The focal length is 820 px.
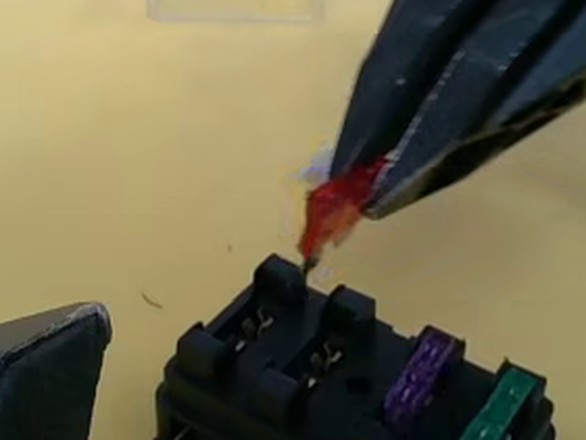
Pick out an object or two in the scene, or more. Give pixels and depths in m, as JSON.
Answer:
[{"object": "red fuse", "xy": [332, 211], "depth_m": 0.137}]

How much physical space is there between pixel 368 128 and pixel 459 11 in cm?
2.3

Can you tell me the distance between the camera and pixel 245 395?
138 mm

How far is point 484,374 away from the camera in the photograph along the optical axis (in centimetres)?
14.2

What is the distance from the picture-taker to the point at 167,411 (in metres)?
0.146

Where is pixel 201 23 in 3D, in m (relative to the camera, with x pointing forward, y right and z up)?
(0.310, -0.034, 0.073)

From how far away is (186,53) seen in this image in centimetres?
29.2

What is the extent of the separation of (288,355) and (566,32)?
0.069 metres

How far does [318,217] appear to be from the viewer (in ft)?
0.451

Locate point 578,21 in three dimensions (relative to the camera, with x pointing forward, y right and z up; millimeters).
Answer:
(123, 42, 30)

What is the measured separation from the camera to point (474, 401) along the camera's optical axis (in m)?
0.136

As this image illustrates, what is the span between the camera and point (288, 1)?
0.325m

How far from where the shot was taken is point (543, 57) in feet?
0.403
